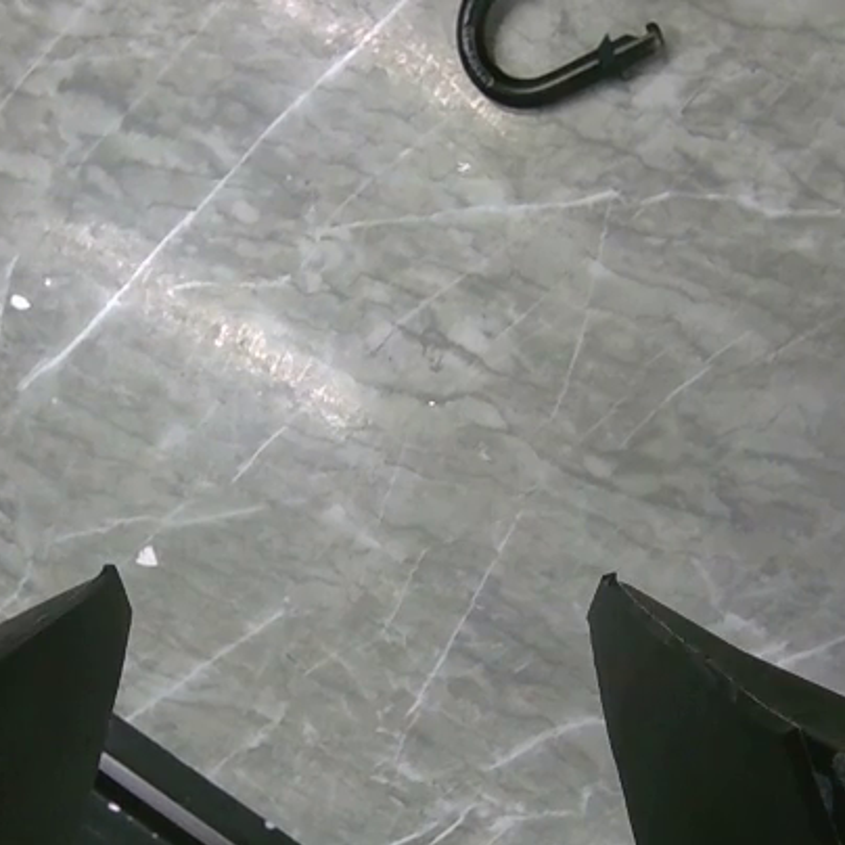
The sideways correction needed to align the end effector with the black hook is 0.070 m right.
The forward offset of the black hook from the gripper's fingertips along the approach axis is 0.156 m.
